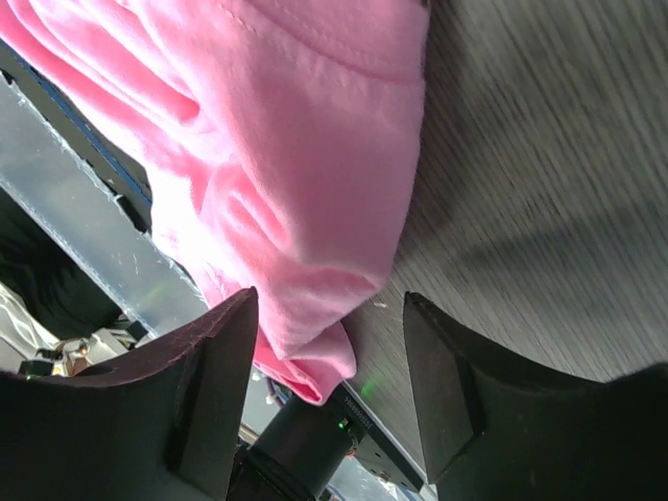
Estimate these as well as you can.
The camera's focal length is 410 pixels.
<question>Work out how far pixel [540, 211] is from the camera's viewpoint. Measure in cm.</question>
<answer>Roughly 11.4 cm.</answer>
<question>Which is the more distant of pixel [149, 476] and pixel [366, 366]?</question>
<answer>Pixel [366, 366] is further.</answer>
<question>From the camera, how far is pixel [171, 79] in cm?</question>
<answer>15.4 cm or so.</answer>
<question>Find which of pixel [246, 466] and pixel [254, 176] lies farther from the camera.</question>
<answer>Pixel [246, 466].</answer>
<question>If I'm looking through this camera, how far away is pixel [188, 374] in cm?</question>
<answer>Approximately 8.0 cm.</answer>
